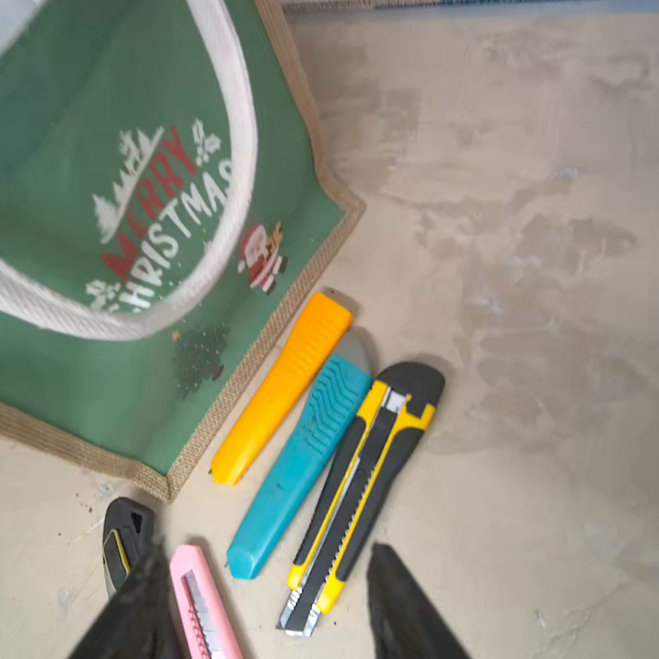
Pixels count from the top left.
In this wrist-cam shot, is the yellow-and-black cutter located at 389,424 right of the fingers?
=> yes
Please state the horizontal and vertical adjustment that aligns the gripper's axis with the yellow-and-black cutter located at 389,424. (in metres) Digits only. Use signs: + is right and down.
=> 0.07, 0.08
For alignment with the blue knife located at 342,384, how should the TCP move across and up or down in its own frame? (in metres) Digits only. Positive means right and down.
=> 0.05, 0.07
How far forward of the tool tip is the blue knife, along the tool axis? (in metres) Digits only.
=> 0.17
